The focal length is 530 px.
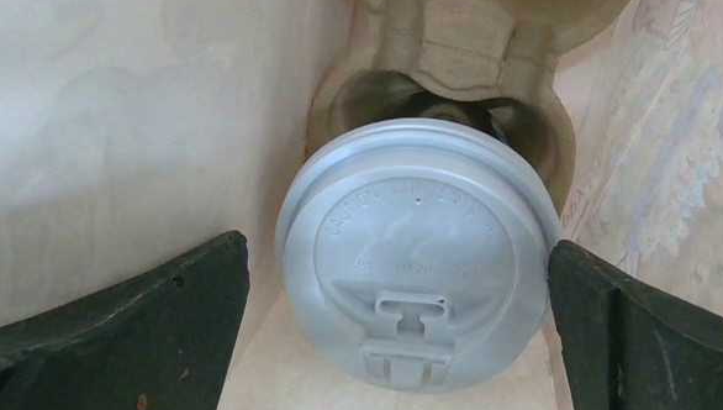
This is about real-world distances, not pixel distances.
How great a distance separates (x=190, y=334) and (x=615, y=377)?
0.09 m

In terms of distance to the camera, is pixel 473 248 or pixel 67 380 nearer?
pixel 67 380

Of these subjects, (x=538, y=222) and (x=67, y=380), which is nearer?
(x=67, y=380)

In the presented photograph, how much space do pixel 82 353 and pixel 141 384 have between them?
19 mm

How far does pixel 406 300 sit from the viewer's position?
0.497 feet

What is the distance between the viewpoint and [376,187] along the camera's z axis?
0.14m

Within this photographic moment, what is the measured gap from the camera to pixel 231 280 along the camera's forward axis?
14.1cm

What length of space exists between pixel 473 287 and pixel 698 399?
0.279ft

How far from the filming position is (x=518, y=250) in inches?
5.55

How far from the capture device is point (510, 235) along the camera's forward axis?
0.458ft

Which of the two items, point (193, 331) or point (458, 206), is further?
point (458, 206)

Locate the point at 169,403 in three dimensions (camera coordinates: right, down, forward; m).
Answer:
(-0.037, 0.039, 0.109)

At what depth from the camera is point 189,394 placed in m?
0.12

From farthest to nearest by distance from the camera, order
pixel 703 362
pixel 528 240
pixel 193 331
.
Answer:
pixel 528 240 > pixel 193 331 > pixel 703 362

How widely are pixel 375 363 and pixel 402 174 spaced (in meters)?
0.06

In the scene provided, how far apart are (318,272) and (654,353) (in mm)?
95

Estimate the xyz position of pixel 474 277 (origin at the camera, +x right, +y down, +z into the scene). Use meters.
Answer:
(0.032, 0.020, 0.147)

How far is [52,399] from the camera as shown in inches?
3.02

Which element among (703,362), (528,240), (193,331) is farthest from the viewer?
(528,240)

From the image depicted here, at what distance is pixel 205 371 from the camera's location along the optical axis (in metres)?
0.13

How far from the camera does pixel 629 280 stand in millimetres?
103

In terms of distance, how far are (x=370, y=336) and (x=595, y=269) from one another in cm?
7.3

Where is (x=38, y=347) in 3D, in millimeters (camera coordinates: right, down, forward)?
(-43, 19, 77)
